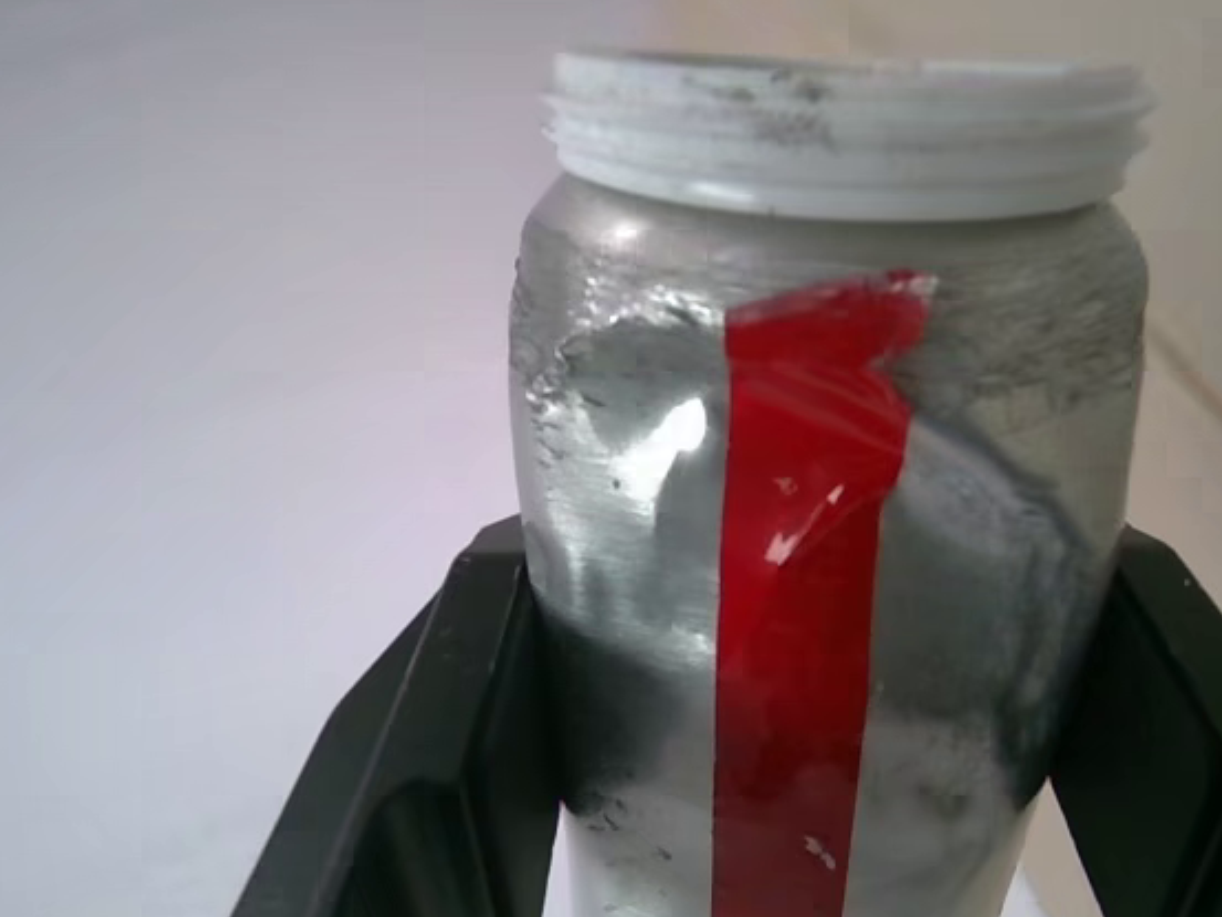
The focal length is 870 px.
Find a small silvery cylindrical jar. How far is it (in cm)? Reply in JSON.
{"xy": [829, 588], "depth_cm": 6.0}
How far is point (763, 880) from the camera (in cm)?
7.3
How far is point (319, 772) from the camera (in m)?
0.060
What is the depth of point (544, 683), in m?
0.075
